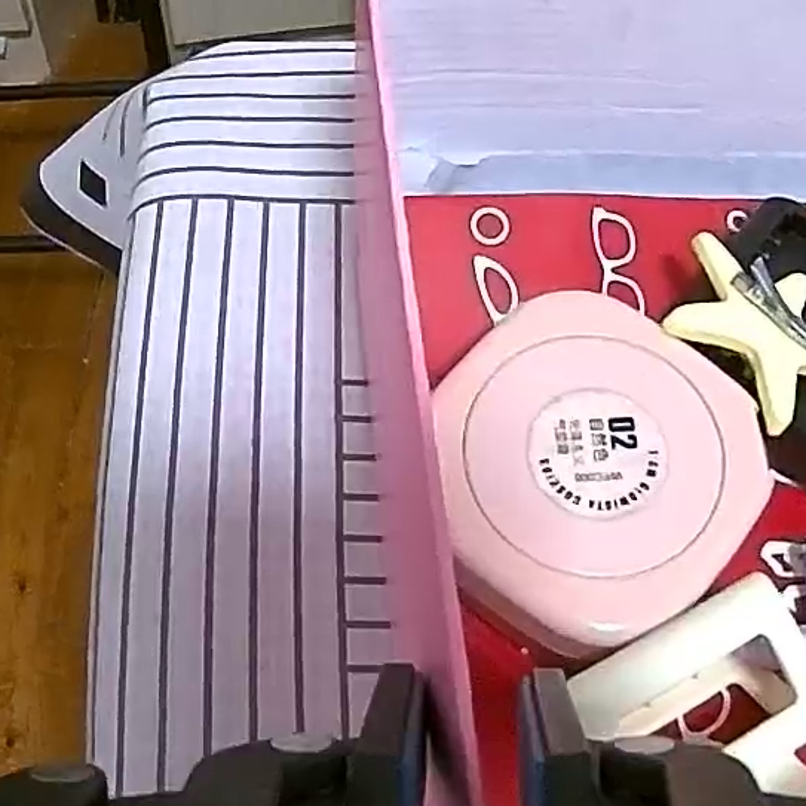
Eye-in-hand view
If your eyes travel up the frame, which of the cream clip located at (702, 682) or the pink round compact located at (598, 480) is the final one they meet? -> The pink round compact
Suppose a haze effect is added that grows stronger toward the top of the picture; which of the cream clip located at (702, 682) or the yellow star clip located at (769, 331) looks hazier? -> The yellow star clip
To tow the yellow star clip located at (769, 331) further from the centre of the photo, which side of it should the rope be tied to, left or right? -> Right
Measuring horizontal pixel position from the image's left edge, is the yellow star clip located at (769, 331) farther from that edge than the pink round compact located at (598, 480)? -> Yes
